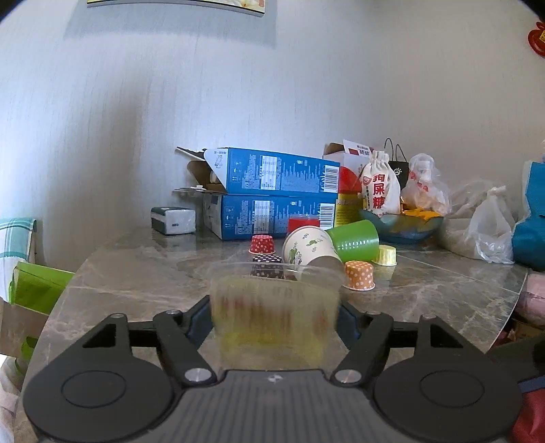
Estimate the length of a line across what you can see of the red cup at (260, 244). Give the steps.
True size: about 4.1 cm
Edges: (251, 244), (274, 244)
Apparent size = 274 - 251 = 23 px
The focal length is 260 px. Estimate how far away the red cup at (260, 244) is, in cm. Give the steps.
Depth = focal length * true size / apparent size = 260 * 4.1 / 23 = 46.3 cm
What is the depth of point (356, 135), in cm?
100.2
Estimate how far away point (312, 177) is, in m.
0.62
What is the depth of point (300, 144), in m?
0.89
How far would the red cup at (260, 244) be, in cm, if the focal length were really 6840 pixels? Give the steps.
Depth = focal length * true size / apparent size = 6840 * 4.1 / 23 = 1219.3 cm
